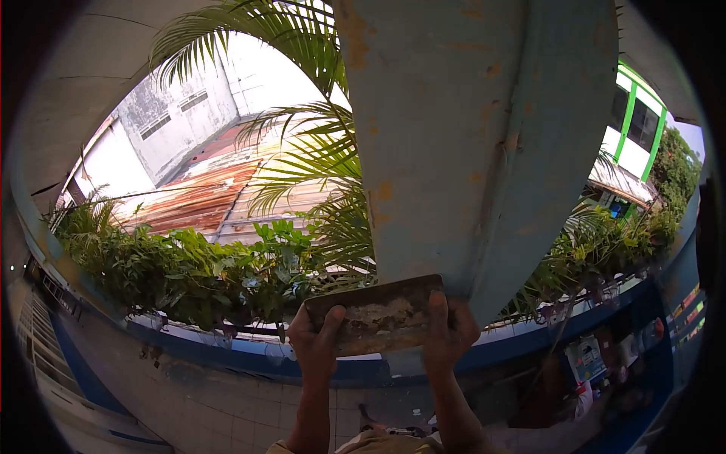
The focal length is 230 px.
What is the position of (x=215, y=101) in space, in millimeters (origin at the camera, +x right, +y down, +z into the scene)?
(-5228, -4896, 6178)

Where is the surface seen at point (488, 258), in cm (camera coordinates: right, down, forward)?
(15.8, 2.7, 25.4)

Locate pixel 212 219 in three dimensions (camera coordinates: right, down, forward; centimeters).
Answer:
(-259.8, -30.8, 350.6)

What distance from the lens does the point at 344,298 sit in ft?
1.026

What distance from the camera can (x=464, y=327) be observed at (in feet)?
0.865

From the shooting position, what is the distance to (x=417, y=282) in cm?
29.2

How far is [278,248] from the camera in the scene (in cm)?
106.2

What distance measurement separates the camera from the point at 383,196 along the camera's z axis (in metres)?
0.193

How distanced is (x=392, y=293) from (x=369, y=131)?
216mm

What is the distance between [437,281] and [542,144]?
0.684ft

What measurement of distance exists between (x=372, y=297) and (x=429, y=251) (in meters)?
0.104

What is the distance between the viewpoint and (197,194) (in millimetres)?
4352

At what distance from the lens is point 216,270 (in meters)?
0.975

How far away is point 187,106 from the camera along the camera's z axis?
5.016 metres

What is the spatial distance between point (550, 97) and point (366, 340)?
0.362 m

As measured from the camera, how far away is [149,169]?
4.603 m
